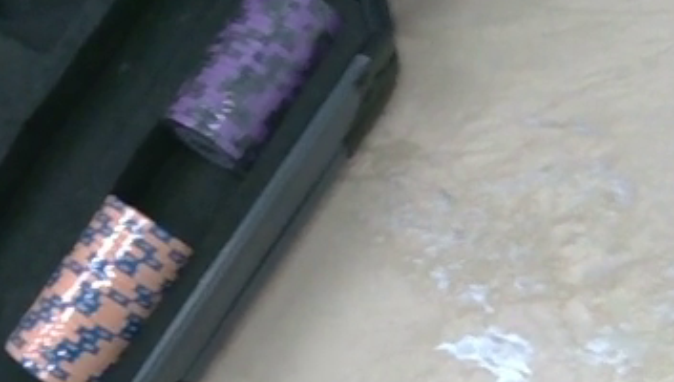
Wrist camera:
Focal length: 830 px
Depth of the spot at pixel <533, 88> from the viewer?
35.8 cm
The spot at pixel <56, 151> — depth?
34.4 cm
Along the viewing direction, how far away is the spot at pixel <583, 148>?
34.6 cm
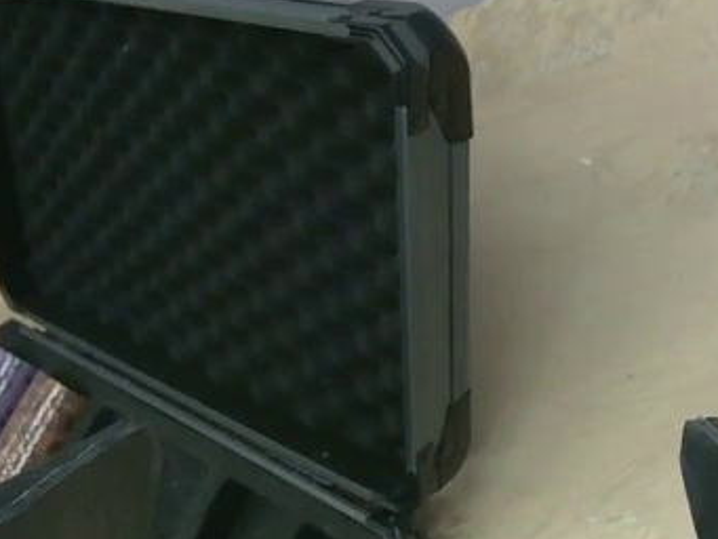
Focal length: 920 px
Depth of the spot at pixel <439, 104> from the viewer?
32.3 cm
The spot at pixel <302, 68> — depth?
36.0 cm
Along the viewing direction, how far away is the spot at pixel <561, 114>?
50.1 cm
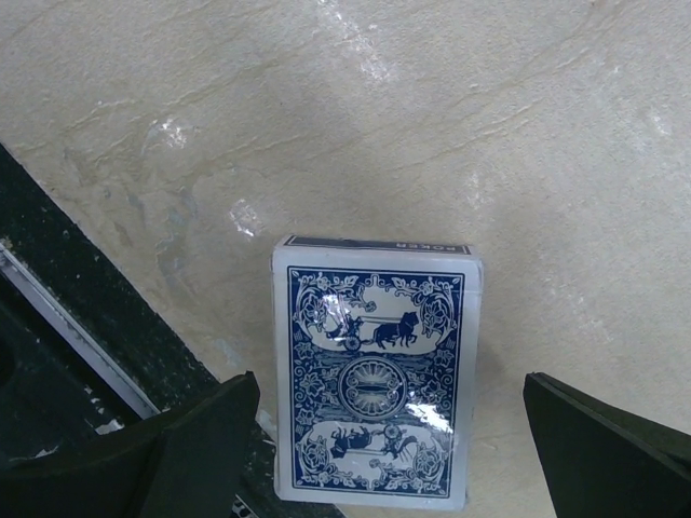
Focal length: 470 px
Depth of the spot at pixel <645, 452> from the viewer?
7.2 cm
The spot at pixel <30, 418> — depth?
19.2 cm
Along the viewing direction, how far away is the spot at pixel <497, 125>?
14.7 cm
